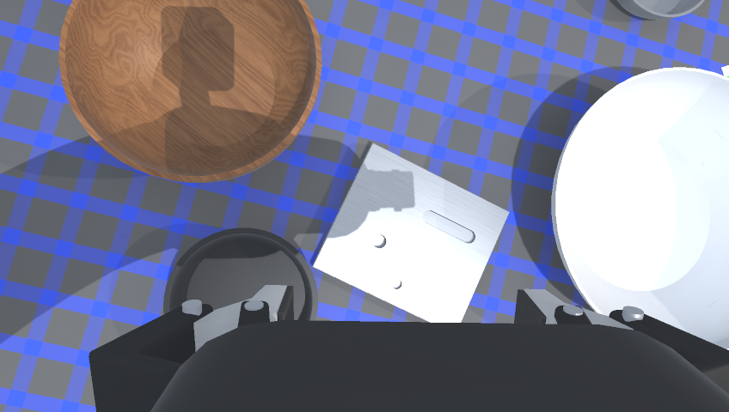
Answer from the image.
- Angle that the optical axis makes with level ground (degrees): 82
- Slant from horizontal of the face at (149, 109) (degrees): 41
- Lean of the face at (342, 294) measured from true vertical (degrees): 90
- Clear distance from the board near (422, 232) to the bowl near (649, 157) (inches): 1
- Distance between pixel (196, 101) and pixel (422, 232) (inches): 6
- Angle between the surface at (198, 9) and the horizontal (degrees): 48
